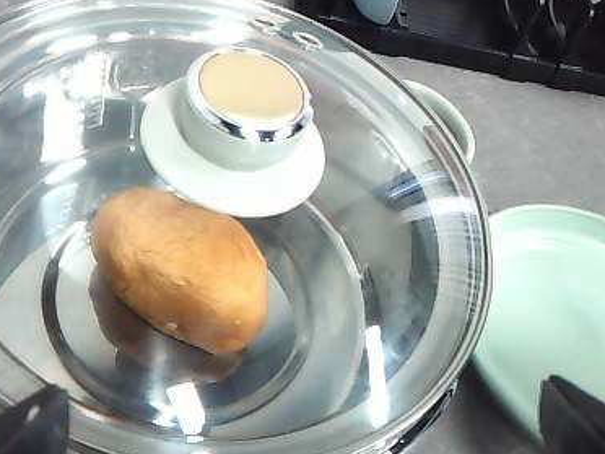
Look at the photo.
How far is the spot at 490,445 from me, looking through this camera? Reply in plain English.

I'd say 17.1 inches.

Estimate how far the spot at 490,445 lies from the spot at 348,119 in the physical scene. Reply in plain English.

About 8.2 inches apart.

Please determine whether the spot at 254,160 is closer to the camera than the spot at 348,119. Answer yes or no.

yes

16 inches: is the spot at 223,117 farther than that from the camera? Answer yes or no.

no

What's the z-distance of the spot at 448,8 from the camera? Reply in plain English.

Looks like 26.4 inches.

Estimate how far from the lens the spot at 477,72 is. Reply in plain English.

I'd estimate 25.4 inches.

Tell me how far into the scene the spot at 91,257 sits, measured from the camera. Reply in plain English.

It's about 14.9 inches away.

